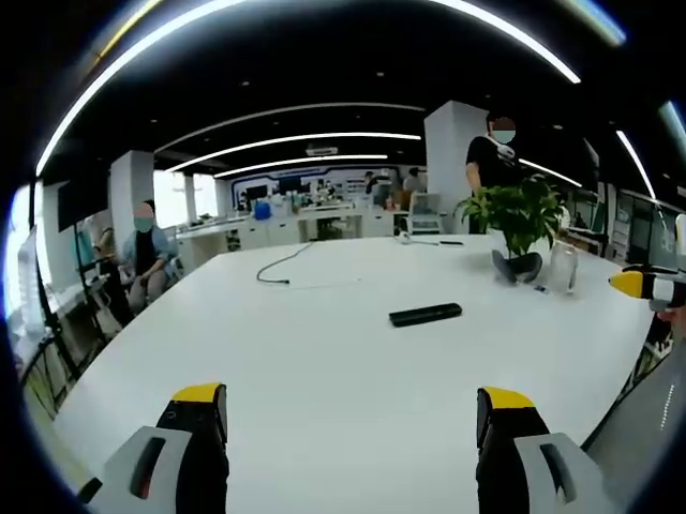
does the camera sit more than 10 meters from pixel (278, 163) No.
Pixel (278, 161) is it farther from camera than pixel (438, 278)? Yes.
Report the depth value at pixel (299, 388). 0.276 meters.
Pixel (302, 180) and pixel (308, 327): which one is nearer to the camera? Pixel (308, 327).
